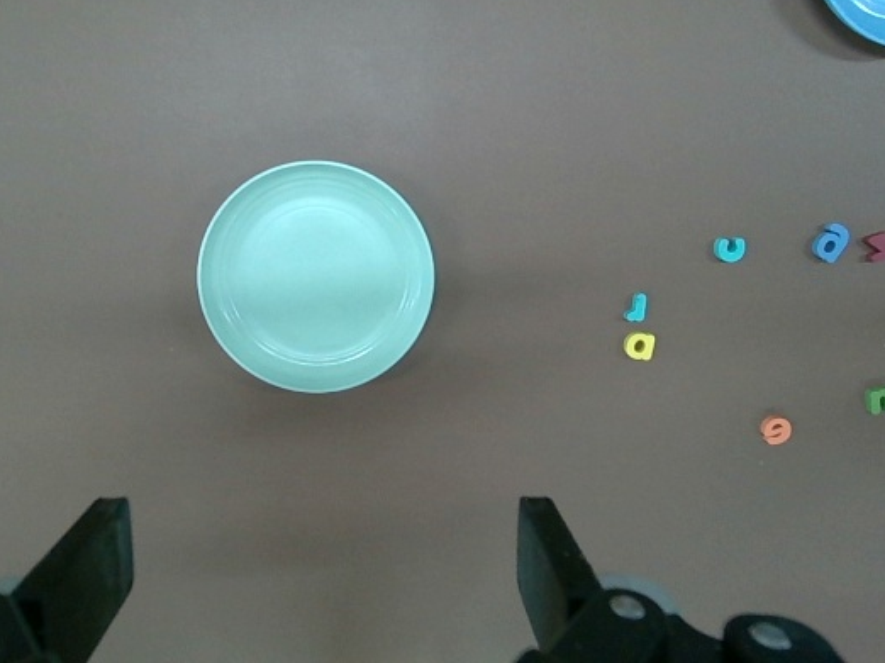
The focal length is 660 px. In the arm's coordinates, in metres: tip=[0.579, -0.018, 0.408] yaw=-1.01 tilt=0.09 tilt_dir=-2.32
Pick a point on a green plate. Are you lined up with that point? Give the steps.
Green plate: at (316, 265)
Spot straight below the gripper: (344, 251)
Offset right in the picture ≈ -0.025 m
Offset up in the picture ≈ -0.011 m
Picture right, in the arm's axes = (cos(yaw), sin(yaw)) = (cos(-1.01), sin(-1.01)) = (0.532, -0.847)
Picture up, in the arm's axes = (-sin(yaw), cos(yaw)) = (0.847, 0.532)
Move = offset right · picture right + offset up · picture up = -0.025 · (0.532, -0.847) + (-0.011) · (0.847, 0.532) = (-0.023, 0.015) m
Target = tip + move = (0.579, -0.018) + (-0.023, 0.015) = (0.556, -0.003) m
Length of the move = √((-0.023)² + 0.015²) = 0.027 m
Lined up (within 0.02 m)? 0.027 ≥ 0.02, so no
